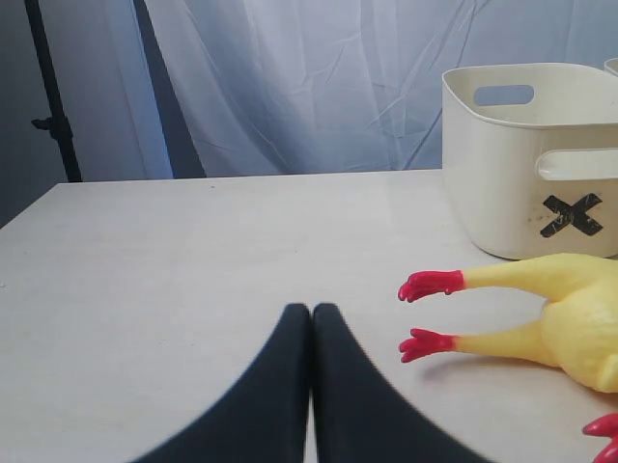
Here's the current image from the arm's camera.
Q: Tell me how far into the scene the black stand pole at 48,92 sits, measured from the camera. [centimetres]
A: Around 75.8 centimetres.
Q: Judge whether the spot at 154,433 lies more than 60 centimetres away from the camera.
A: no
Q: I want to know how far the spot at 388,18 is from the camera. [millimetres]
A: About 732 millimetres.
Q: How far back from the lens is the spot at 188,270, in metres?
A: 0.494 metres.
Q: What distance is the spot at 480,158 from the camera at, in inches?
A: Around 17.7 inches.
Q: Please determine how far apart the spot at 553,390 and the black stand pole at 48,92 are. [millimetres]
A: I'd say 783 millimetres.
